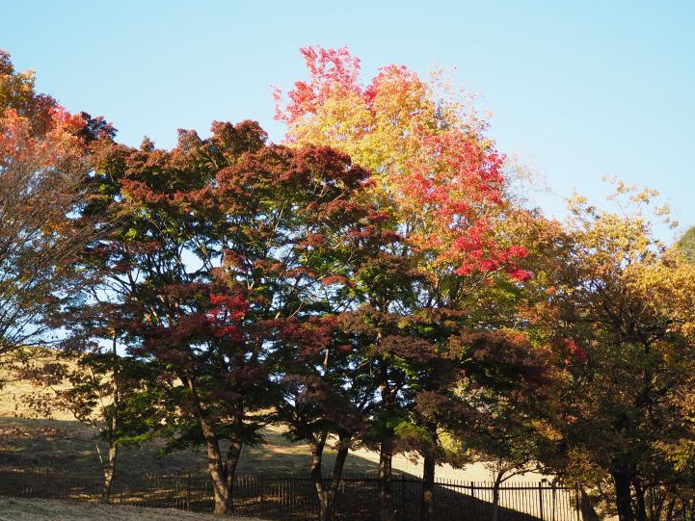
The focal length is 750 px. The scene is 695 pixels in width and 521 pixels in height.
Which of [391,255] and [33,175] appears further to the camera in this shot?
[391,255]

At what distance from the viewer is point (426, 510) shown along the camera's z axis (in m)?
23.1

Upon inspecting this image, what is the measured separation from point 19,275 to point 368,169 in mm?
10648

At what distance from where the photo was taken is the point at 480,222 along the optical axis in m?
21.0

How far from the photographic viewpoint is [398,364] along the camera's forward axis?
20390mm

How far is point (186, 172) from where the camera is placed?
20803 millimetres

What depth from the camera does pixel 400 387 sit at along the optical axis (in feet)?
70.1

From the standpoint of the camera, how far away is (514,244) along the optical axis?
22778 mm

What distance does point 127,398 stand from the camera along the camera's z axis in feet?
65.0

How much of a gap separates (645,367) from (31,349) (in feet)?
54.3

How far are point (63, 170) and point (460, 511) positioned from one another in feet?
60.5

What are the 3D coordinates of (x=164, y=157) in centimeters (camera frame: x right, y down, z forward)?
(-494, -278, 2014)

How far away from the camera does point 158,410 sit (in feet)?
65.0

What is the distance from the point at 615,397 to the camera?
21.2 m

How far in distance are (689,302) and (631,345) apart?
1.94m

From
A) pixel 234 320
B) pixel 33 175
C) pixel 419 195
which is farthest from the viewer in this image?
pixel 419 195

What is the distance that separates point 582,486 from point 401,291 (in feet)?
29.6

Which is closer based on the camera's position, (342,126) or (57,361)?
(57,361)

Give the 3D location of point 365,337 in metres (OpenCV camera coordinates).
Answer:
(0.49, 2.08, 20.19)

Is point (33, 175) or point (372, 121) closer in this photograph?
point (33, 175)

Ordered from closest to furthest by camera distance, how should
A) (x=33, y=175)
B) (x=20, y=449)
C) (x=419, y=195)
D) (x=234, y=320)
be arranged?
(x=33, y=175) → (x=234, y=320) → (x=419, y=195) → (x=20, y=449)

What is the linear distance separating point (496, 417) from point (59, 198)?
13.4 meters

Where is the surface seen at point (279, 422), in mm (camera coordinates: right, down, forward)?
(-1868, 4418, 20344)
